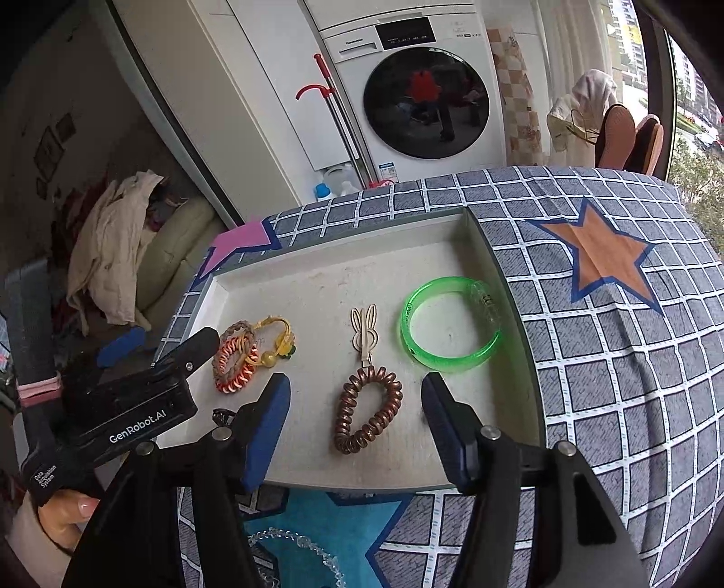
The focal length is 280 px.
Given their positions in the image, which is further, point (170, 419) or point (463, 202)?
point (463, 202)

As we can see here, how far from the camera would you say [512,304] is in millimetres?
153

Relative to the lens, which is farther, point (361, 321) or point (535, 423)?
point (361, 321)

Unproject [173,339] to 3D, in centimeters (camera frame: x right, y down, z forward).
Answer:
(-24.2, 4.1, 31.4)

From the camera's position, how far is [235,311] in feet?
0.958

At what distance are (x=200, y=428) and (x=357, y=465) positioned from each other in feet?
0.511

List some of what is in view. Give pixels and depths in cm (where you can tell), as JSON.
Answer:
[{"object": "green bangle", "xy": [448, 324]}, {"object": "clear bead string", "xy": [294, 547]}, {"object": "brown spiral hair tie", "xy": [367, 416]}, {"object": "rabbit-shaped clip", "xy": [365, 335], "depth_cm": 21.2}]

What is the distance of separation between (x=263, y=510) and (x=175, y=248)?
0.890 meters

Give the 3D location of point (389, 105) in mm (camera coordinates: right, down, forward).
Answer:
(135, -776, 850)

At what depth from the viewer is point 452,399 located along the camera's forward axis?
3.58 inches

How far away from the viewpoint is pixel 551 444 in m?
0.123

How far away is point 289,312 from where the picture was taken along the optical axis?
0.852 feet

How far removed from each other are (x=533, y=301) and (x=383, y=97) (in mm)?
1021

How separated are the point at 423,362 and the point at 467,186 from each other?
23.8cm

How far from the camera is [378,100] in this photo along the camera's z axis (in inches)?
32.95

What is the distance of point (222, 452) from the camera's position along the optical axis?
0.214 feet

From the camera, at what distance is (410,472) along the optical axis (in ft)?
0.477

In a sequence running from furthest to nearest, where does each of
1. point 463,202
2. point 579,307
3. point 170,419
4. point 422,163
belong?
point 422,163, point 463,202, point 579,307, point 170,419
